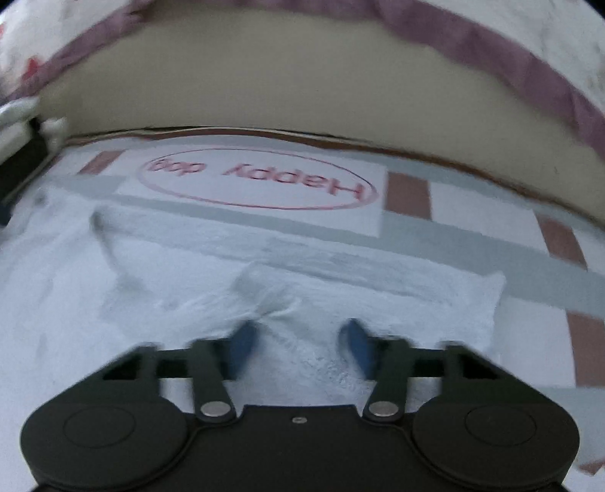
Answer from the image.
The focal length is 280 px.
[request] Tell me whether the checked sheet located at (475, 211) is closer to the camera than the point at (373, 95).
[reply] yep
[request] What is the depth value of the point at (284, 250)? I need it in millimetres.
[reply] 186
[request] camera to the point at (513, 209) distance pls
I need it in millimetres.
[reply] 231
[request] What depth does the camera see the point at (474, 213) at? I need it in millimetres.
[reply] 225
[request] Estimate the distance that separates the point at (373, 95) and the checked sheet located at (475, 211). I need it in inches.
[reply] 6.3
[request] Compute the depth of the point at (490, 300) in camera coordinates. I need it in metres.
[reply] 0.147
